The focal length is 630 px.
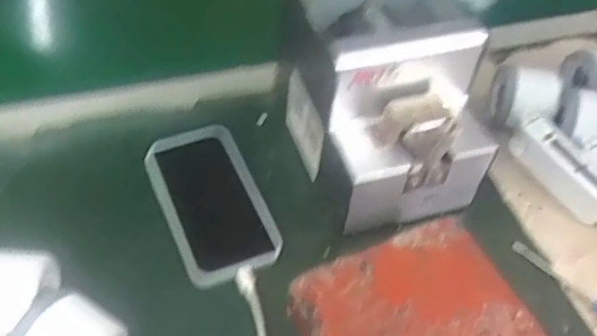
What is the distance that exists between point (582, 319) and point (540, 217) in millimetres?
93

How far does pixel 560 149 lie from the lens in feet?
1.82

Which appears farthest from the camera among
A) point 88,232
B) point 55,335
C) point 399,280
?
point 88,232

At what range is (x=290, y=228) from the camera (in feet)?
1.73

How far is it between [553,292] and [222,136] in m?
0.31

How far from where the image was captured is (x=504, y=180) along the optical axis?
0.57 metres

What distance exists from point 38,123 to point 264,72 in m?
0.22

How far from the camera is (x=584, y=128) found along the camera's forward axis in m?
0.61

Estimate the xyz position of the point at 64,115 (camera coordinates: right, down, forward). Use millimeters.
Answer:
(-220, -49, 595)

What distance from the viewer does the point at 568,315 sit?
49.3 cm

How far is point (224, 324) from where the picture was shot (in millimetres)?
466

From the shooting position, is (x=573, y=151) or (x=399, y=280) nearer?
(x=399, y=280)

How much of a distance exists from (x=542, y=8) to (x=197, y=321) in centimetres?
149.5

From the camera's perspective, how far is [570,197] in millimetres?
550

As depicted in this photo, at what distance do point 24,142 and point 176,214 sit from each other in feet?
0.54

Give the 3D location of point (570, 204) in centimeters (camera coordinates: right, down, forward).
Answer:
(23.9, 3.2, 55.4)

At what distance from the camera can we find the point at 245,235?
0.51 meters

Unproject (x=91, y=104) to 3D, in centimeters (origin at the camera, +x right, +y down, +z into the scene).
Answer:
(-20.0, -6.2, 61.1)

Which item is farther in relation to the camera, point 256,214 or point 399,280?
point 256,214

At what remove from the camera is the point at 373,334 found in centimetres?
43.0

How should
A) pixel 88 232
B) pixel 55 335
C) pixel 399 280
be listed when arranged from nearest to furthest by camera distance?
pixel 55 335, pixel 399 280, pixel 88 232

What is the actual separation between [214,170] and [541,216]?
0.939 ft

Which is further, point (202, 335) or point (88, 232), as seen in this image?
point (88, 232)
